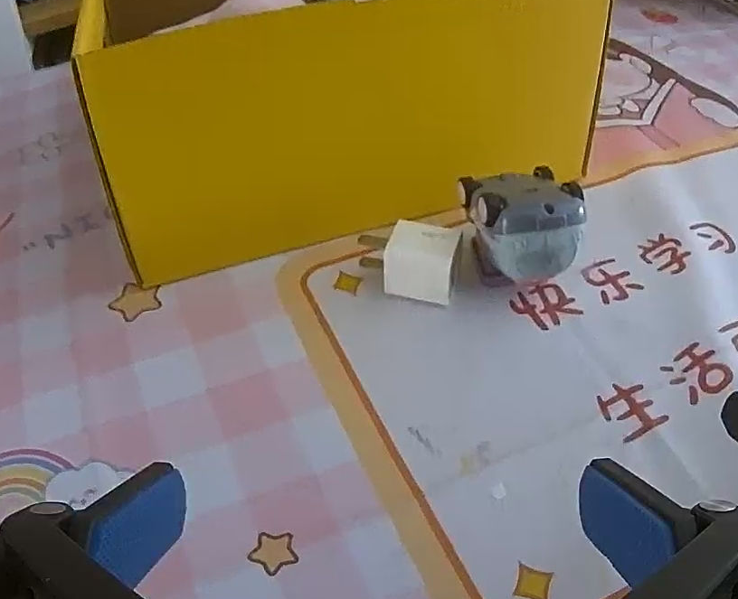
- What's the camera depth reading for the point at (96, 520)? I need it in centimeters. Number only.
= 9.6
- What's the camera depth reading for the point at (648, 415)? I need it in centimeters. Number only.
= 24.0
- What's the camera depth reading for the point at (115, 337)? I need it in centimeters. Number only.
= 28.0
